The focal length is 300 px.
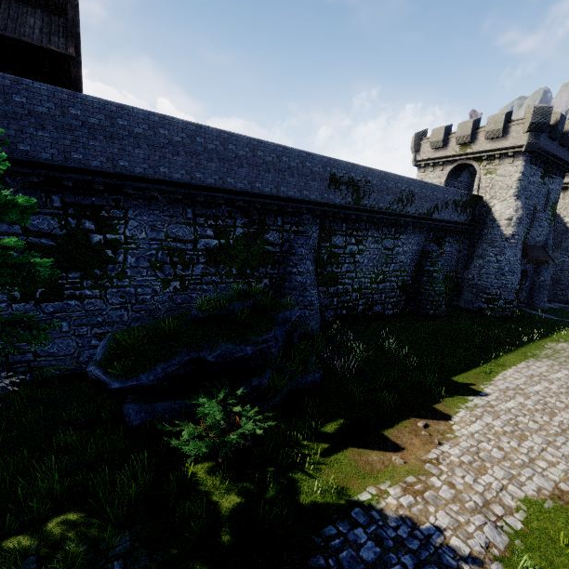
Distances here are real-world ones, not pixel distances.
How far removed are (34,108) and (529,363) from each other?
24293mm

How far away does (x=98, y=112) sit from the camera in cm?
1091

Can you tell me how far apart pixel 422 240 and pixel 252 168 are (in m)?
16.3

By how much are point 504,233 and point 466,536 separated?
26340 millimetres

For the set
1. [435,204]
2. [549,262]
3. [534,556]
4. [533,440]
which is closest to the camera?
[534,556]

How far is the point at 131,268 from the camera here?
13.1 meters

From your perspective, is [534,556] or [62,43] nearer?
[534,556]

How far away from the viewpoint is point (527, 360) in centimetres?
1629

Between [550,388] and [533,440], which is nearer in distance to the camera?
[533,440]

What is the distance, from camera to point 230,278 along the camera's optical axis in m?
15.8

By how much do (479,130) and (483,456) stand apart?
28.6m

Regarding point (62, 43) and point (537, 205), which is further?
point (537, 205)

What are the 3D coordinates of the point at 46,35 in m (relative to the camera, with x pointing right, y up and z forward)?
(-8.27, 8.62, 10.19)

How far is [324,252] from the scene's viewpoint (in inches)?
745

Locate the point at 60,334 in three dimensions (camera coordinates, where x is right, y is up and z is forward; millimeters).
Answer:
(-9208, -2043, 12122)

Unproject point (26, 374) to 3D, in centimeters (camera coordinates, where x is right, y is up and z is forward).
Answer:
(-1033, -358, 1176)

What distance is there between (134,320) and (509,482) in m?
14.4

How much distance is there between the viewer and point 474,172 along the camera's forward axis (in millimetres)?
35105

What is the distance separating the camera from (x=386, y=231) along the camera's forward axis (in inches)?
857

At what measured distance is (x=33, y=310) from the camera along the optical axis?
11458 millimetres

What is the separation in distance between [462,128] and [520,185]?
289 inches

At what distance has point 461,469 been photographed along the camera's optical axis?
809 cm

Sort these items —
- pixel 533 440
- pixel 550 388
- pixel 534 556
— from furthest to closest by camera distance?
pixel 550 388 > pixel 533 440 > pixel 534 556
